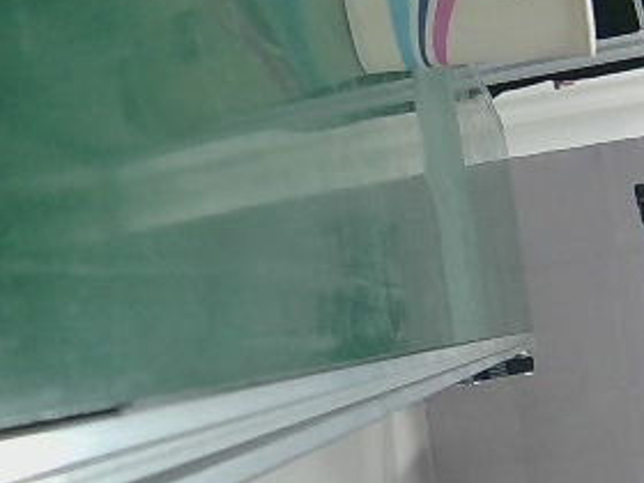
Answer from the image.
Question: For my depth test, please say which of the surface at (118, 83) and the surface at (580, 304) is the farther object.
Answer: surface at (580, 304)

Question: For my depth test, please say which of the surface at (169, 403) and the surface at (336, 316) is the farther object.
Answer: surface at (336, 316)

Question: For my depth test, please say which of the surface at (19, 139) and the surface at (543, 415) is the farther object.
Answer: surface at (543, 415)

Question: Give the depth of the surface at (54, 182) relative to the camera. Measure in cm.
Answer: 14.7

